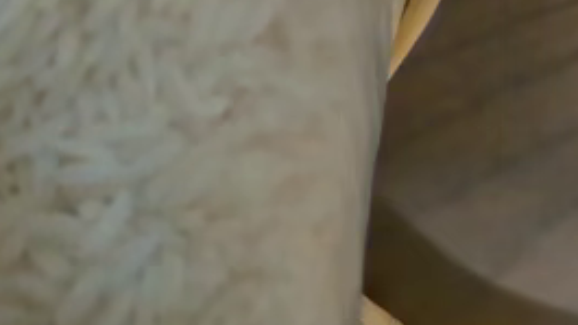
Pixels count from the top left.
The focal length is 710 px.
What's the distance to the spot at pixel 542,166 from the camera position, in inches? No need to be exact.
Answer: 4 inches
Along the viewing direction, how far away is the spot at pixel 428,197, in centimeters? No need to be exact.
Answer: 11 centimeters
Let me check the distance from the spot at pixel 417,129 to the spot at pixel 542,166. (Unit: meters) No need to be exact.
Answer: 0.02 meters
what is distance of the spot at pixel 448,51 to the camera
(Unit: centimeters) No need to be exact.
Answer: 10 centimeters
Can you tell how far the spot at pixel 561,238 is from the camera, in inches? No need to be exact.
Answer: 4 inches
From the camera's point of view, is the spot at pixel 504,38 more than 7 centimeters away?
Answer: Yes
